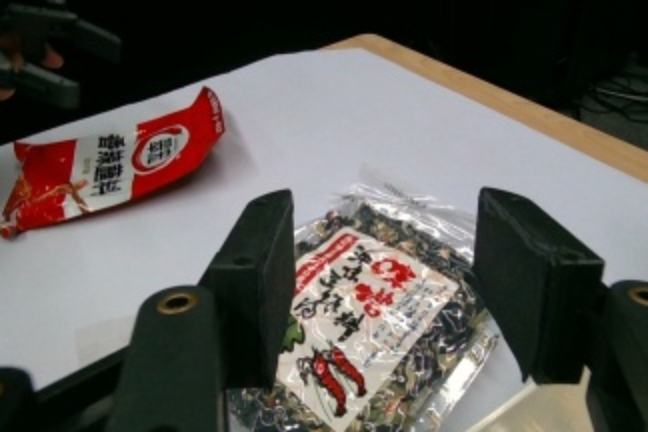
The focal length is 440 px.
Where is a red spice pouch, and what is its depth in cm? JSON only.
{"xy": [87, 175], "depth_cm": 42.8}
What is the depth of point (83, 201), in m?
0.396
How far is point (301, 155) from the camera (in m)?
0.445
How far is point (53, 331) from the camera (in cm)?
30.4
